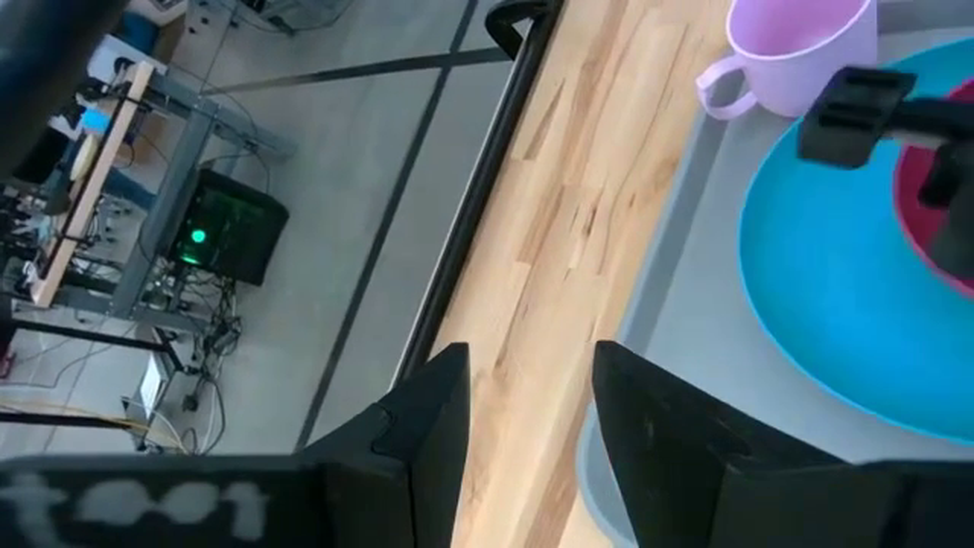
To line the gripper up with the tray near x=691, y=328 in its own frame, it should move 0.15 meters to the right and 0.12 meters down.
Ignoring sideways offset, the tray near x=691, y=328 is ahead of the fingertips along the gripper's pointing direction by 0.26 meters.
